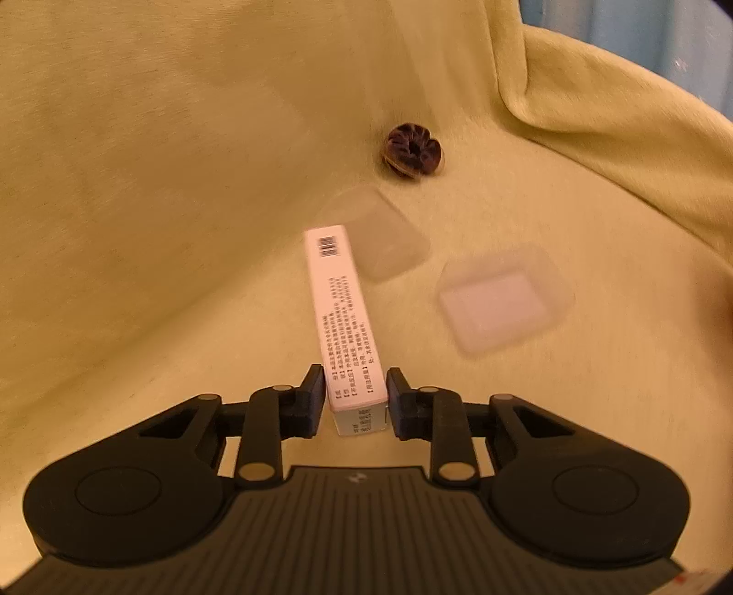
- foreground pick, pixel [457, 50] vs pixel [456, 284]: pixel [456, 284]
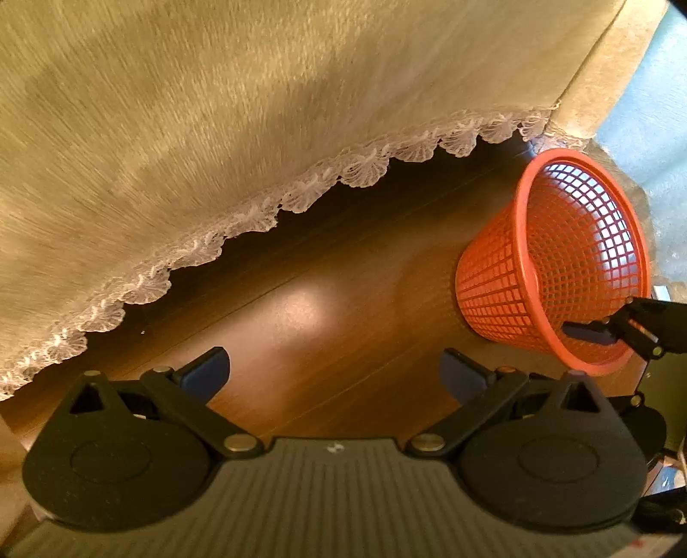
- foreground pick, pixel [388, 301] vs pixel [534, 458]: pixel [534, 458]
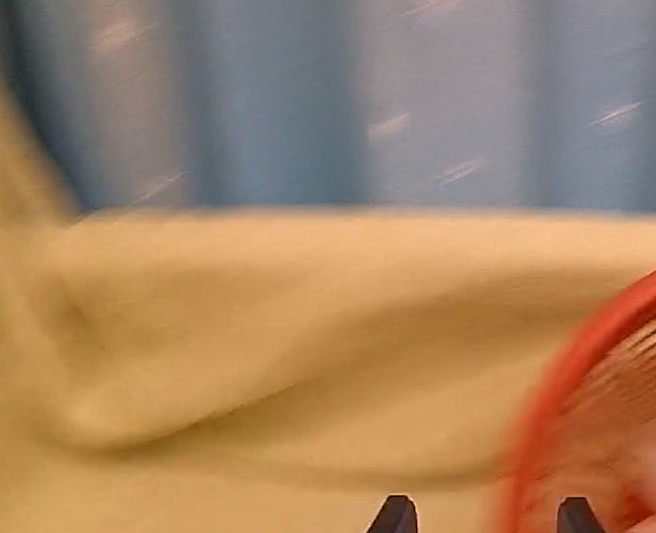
- foreground pick, pixel [602, 229] vs pixel [118, 220]: pixel [602, 229]
